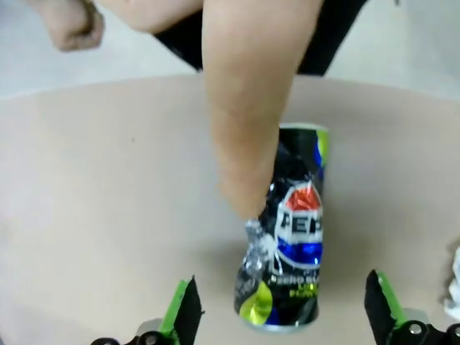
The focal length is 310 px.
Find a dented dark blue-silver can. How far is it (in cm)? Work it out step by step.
Pixel: (288, 247)
Edge pixels: (274, 330), (289, 124)
Apparent size = √((289 − 274)² + (330 − 124)²) = 207 px
True size ≈ 10.3 cm
Depth = focal length × true size ÷ apparent size = 310 × 10.3 ÷ 207 = 15.4 cm
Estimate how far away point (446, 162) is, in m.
0.179
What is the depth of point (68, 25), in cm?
26.2
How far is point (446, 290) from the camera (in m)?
0.187
